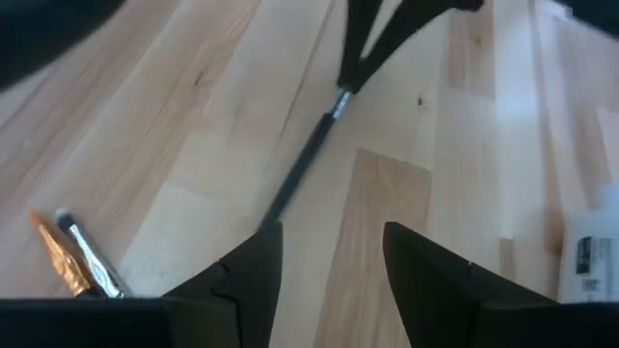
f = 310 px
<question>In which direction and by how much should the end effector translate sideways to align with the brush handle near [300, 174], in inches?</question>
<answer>0.6 left</answer>
